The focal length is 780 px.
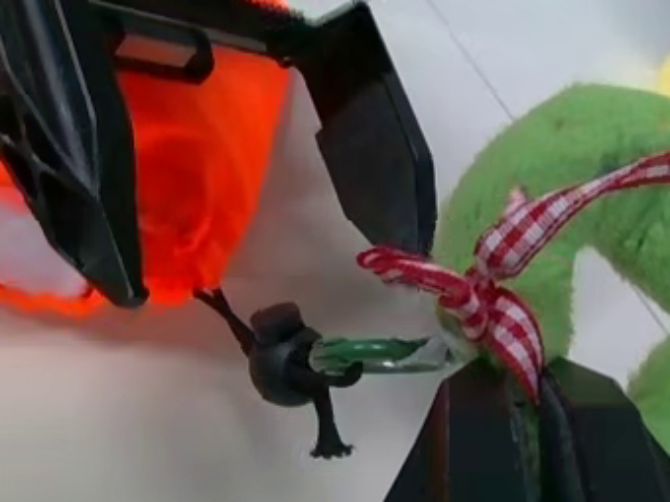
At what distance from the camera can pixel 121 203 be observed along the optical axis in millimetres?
144

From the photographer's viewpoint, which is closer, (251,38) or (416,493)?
(416,493)

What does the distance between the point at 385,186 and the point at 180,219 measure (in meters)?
0.059

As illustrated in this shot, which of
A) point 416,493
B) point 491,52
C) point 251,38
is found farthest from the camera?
point 491,52

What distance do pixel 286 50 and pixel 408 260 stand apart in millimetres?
136

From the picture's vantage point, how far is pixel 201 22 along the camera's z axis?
0.199 m

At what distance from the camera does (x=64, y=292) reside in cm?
21.1

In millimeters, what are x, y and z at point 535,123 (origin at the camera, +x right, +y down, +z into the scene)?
(28, -18, 109)

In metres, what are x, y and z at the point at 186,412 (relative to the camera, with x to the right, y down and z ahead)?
(-0.041, 0.045, 0.221)

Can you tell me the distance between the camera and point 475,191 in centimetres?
10.7

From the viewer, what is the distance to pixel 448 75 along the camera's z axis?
0.398 m

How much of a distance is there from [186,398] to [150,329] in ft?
0.078

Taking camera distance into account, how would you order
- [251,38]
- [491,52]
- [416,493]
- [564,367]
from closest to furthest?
[416,493]
[564,367]
[251,38]
[491,52]

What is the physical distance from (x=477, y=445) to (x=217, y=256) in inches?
6.53

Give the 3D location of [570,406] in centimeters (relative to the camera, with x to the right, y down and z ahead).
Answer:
(2.4, 1.6, 7.6)

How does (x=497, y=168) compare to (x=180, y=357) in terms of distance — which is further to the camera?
(x=180, y=357)

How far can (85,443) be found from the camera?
206 mm

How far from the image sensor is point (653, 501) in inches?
2.46

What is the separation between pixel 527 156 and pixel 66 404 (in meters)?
0.153

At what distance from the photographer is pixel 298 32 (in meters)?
0.215

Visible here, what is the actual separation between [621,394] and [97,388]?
16.8 centimetres

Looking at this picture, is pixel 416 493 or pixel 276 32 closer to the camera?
pixel 416 493

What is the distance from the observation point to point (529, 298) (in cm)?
9.7
